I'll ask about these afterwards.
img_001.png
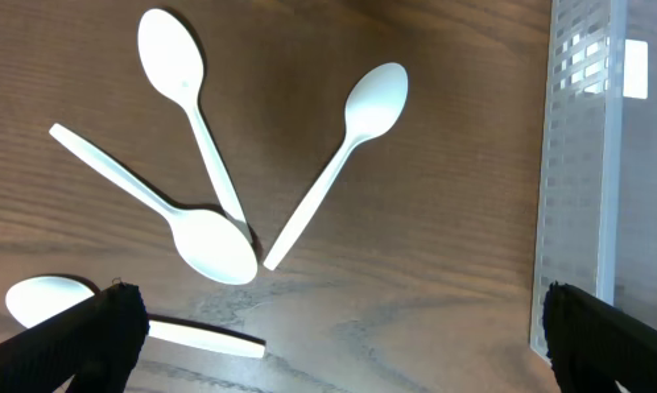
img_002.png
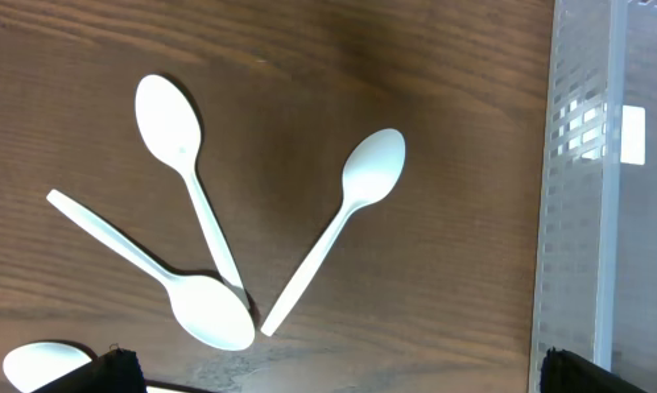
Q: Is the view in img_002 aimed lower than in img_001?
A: No.
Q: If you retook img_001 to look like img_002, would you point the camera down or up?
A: Up.
